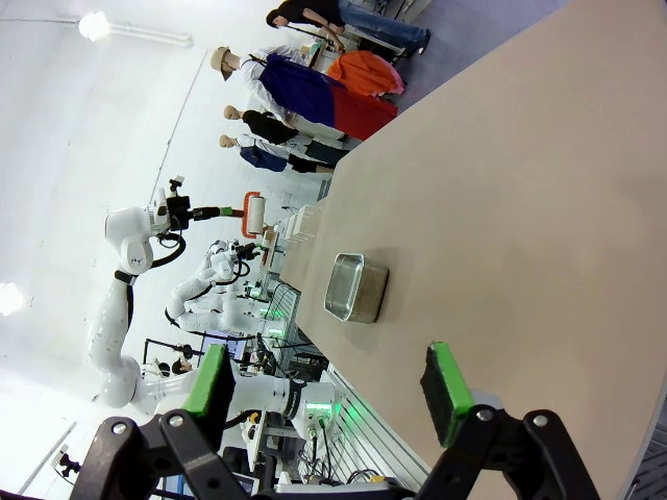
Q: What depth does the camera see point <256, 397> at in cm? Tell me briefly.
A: Estimated at 103 cm.
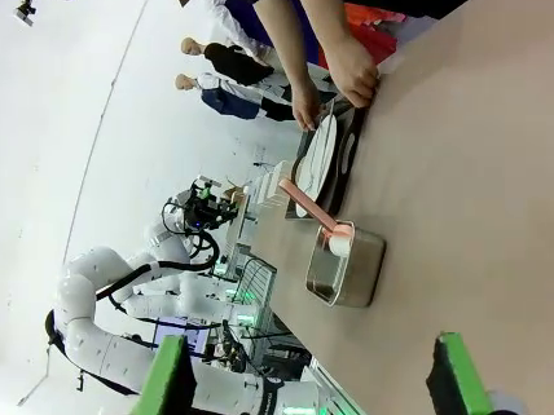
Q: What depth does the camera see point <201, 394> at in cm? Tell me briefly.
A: Estimated at 100 cm.
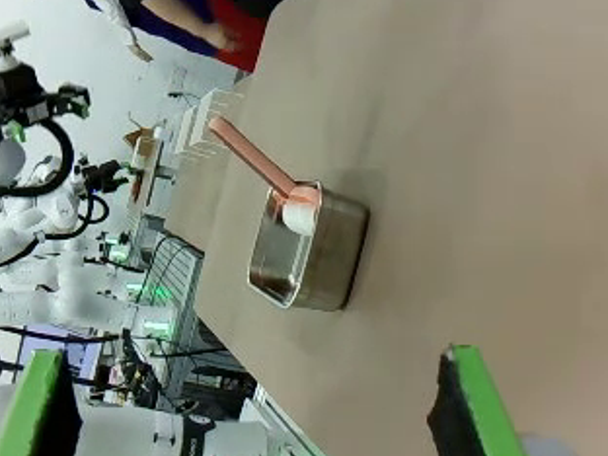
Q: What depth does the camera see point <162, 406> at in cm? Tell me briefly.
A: Estimated at 217 cm.
